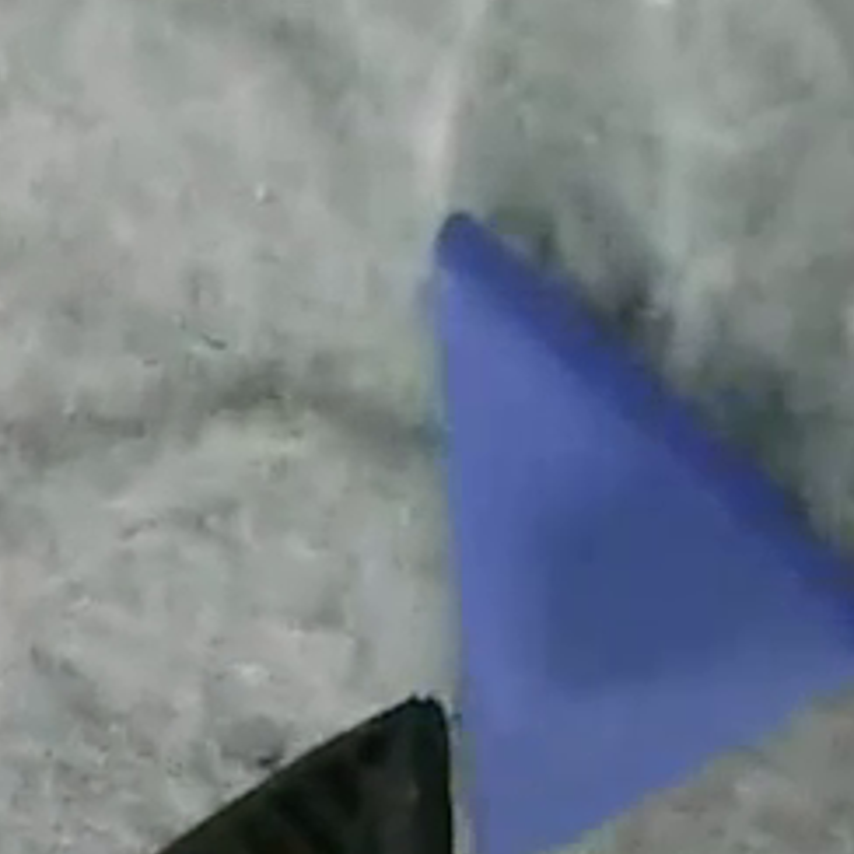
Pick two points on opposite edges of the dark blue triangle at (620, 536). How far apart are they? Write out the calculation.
Real size ≈ 2.9 cm
Opposite edges: (454, 549), (810, 522)
Size in the image = sqrt((810 - 454)^2 + (549 - 522)^2) = 357 px
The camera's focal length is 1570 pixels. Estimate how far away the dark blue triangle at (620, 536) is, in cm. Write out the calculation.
Distance from the camera = focal length * real size / size in the image = 1570 * 2.9 / 357 = 12.8 cm
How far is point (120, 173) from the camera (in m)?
0.124
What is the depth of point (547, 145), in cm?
11.8
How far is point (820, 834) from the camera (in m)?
0.151
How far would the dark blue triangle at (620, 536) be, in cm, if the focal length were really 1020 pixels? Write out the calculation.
Distance from the camera = focal length * real size / size in the image = 1020 * 2.9 / 357 = 8.3 cm
